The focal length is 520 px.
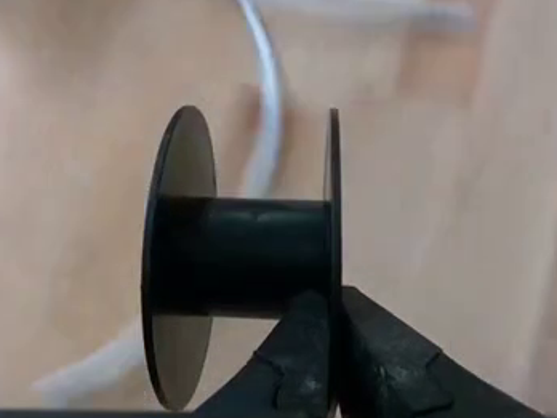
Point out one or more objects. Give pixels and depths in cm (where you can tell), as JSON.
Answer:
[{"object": "small black spool", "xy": [239, 257], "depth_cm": 10.6}, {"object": "thin white cable", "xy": [271, 106]}]

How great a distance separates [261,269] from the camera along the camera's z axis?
106 mm

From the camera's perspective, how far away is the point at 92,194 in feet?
0.654

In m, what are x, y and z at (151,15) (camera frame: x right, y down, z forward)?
(-0.055, -0.084, 0.226)

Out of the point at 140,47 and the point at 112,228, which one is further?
the point at 140,47

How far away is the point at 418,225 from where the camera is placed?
201 mm

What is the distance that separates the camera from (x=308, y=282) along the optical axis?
0.107 meters

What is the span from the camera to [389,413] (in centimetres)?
6.5

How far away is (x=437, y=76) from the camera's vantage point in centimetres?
22.2

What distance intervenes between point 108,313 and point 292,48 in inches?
5.17

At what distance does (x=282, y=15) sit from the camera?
9.01 inches

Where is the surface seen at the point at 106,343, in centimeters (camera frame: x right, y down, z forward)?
(-6.1, 4.8, 18.2)

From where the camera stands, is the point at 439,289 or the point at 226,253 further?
the point at 439,289

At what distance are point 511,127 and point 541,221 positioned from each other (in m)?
0.041

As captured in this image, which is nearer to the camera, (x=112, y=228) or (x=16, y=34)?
(x=112, y=228)

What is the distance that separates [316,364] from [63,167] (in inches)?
6.46

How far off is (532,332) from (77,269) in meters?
0.169

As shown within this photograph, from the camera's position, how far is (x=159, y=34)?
0.223m
